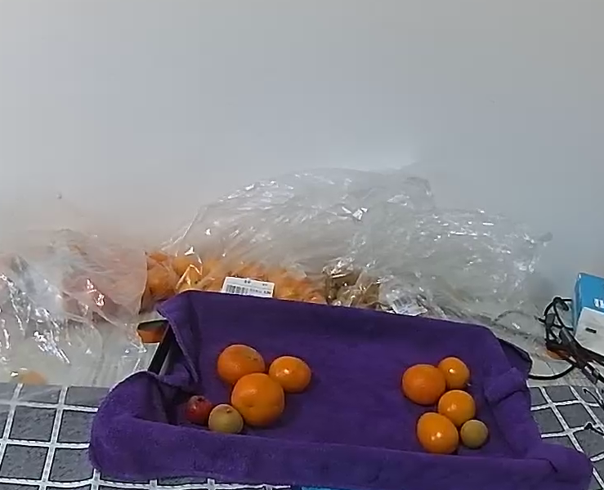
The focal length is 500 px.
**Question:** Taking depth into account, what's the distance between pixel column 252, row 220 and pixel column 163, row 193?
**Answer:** about 12.5 cm

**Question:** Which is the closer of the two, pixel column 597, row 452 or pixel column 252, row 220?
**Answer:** pixel column 597, row 452

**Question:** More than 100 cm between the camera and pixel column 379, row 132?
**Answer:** no

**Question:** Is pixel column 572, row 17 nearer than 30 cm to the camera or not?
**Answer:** no

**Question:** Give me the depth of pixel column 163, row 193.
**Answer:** about 60.9 cm

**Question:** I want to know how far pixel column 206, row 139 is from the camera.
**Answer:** about 59.3 cm

